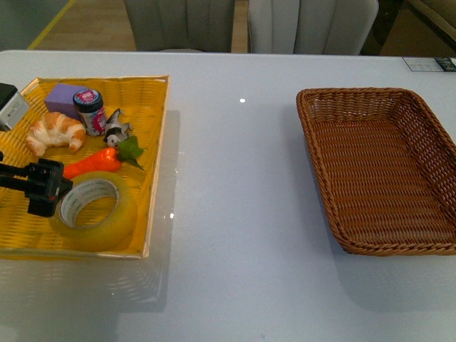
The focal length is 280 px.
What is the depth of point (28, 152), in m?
0.518
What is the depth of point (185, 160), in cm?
53.4
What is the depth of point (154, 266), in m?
0.406
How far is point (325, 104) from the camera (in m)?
0.576
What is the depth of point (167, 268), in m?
0.408
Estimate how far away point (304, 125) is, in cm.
49.6
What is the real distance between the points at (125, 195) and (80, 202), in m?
0.085
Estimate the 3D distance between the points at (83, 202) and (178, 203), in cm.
15.0
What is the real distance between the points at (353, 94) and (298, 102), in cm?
12.8
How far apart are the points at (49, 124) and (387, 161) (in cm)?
62.9
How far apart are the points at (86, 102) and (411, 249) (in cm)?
55.4
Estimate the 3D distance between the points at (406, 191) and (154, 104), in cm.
51.0
